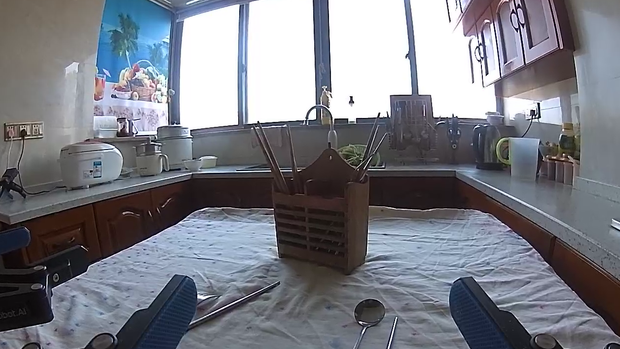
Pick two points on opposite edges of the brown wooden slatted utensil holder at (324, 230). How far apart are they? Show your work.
Physical size ≈ 18.7 cm
Opposite edges: (318, 263), (321, 154)
Size in the image = √((321 − 318)² + (263 − 154)²) = 109 px
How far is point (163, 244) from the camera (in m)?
0.58
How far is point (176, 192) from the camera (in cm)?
153.6
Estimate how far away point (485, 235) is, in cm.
55.3
